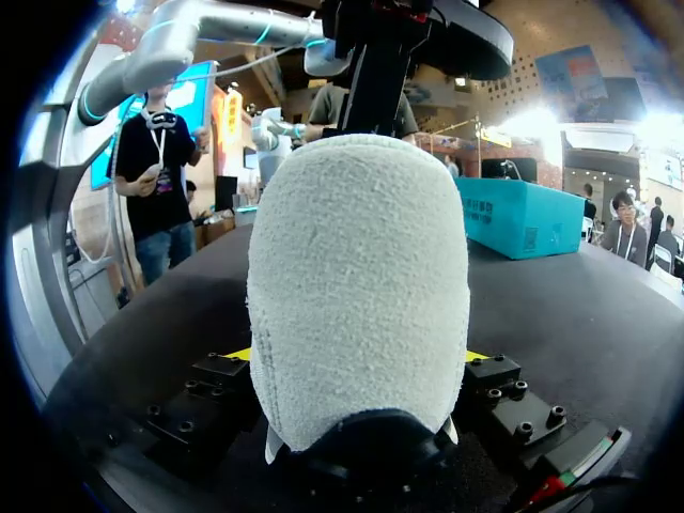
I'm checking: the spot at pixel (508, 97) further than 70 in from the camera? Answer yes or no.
Yes
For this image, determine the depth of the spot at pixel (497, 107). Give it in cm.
Around 388.4 cm
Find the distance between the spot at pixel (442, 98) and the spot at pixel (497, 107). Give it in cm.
Around 150.0 cm
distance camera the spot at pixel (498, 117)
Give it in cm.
Around 400.8 cm
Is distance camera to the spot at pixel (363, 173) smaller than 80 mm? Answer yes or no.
Yes
